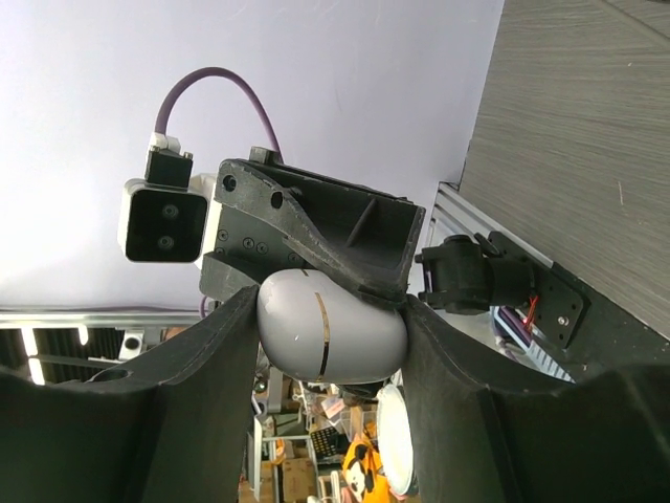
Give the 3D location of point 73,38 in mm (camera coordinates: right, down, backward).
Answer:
(-371, -300, -572)

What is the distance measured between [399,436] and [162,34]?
2.682 ft

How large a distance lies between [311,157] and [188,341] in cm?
65.1

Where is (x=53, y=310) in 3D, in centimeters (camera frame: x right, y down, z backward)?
(-51.1, 10.8, -73.3)

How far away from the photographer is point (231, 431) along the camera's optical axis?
109 mm

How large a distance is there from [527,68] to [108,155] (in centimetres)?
63.3

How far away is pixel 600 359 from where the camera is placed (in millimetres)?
413

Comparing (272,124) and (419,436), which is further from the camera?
(272,124)

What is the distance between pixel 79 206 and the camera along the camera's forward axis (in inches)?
26.36

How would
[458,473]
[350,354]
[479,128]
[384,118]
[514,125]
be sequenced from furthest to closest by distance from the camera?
[384,118] → [479,128] → [514,125] → [350,354] → [458,473]

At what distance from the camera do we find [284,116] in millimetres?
681

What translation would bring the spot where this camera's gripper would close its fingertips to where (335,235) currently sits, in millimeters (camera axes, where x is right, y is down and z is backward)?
(2, -24, -18)

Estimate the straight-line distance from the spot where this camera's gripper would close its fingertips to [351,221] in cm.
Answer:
5.3

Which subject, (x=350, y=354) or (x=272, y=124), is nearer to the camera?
(x=350, y=354)

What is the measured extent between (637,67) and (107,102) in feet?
2.21

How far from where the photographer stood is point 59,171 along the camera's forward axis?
640 millimetres

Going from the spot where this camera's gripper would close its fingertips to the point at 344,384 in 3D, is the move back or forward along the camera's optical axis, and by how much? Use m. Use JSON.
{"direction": "back", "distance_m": 0.029}

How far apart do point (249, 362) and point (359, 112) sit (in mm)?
637

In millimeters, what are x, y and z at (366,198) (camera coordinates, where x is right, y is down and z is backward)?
(14, -24, -189)

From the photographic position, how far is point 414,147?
2.448ft

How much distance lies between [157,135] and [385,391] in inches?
31.18

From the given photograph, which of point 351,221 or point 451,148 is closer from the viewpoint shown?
point 351,221

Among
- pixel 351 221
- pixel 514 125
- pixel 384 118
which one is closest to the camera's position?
pixel 351 221

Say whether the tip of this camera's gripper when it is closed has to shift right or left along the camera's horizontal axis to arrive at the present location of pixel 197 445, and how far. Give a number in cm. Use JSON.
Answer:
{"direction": "left", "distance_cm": 2.6}

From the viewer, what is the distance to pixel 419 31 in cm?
66.3

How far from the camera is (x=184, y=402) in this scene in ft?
0.25

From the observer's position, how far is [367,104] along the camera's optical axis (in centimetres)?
69.8
